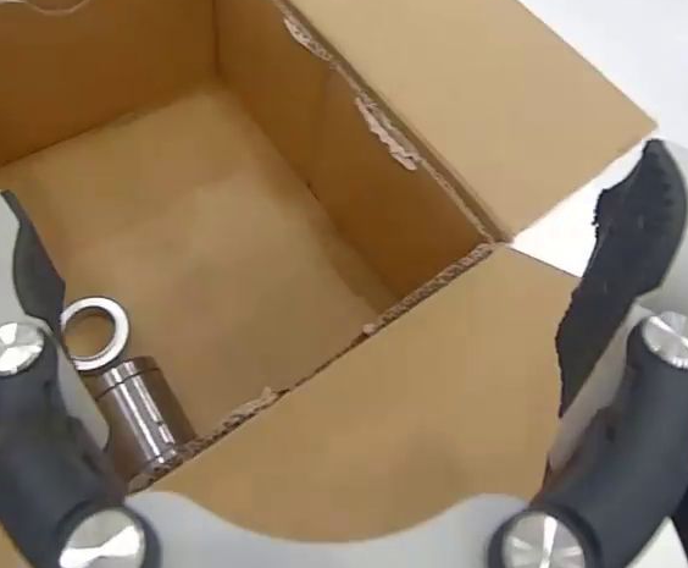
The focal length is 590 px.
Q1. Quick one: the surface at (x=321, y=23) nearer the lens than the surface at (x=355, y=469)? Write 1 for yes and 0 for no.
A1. 0

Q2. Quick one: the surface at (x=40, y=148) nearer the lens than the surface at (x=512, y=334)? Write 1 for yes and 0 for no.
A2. 0

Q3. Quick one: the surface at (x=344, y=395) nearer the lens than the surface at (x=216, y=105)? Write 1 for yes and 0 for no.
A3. 1

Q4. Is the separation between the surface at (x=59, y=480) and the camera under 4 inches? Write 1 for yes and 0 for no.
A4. 1

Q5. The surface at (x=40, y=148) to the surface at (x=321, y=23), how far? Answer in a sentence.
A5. The distance separating the surface at (x=40, y=148) and the surface at (x=321, y=23) is roughly 10.3 inches.

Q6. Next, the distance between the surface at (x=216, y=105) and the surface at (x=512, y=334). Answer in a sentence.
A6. The surface at (x=512, y=334) lies at a distance from the surface at (x=216, y=105) of about 13.5 inches.

